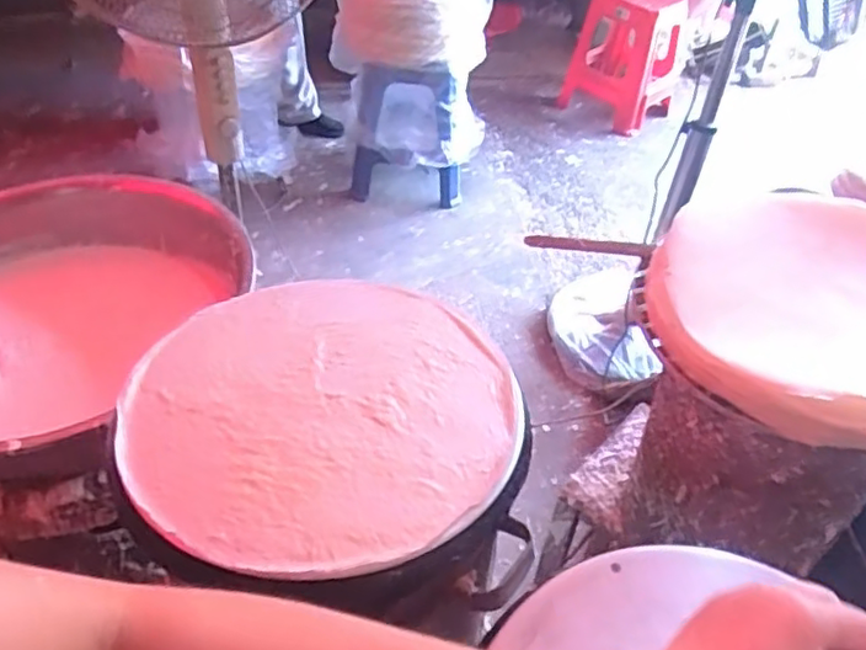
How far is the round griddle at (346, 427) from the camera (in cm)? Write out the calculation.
Opposite edges: (111, 448), (531, 448)
Real span ~ 41.0 cm
Span in pixels = 531 - 111 = 420 px
Focal length ~ 740 px
Distance from the camera = focal length * real span / span in pixels = 740 * 41.0 / 420 = 72.2 cm
